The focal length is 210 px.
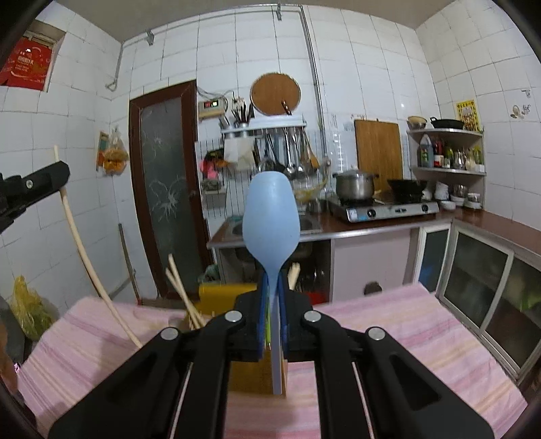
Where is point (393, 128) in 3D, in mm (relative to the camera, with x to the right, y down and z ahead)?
(1016, -776, 1390)

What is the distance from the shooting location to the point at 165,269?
1.691 meters

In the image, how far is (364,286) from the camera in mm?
1144

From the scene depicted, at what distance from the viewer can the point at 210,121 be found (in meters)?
1.375

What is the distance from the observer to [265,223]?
111 millimetres

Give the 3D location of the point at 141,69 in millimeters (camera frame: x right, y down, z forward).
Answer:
(-1173, -1367, 1210)

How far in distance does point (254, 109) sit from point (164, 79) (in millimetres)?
860

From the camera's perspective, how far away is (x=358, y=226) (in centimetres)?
104.0

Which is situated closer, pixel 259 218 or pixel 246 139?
pixel 259 218

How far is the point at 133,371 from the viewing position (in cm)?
4.3

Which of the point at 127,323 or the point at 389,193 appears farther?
the point at 389,193

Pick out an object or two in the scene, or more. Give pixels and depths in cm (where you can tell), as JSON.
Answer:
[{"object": "light blue spoon", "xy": [271, 220], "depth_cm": 11.1}, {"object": "yellow bag", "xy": [24, 304]}, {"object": "pink striped tablecloth", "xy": [391, 329]}, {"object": "basket", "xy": [220, 294], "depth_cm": 28.5}]

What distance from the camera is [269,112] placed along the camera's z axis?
1364mm

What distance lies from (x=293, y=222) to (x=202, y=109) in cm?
155.9

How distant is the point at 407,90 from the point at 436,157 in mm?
688

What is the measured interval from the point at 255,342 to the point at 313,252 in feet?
4.003

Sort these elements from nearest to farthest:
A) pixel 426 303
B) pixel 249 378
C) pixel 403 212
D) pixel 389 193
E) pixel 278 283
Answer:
pixel 278 283 → pixel 249 378 → pixel 426 303 → pixel 403 212 → pixel 389 193

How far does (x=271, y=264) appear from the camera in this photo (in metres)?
0.115
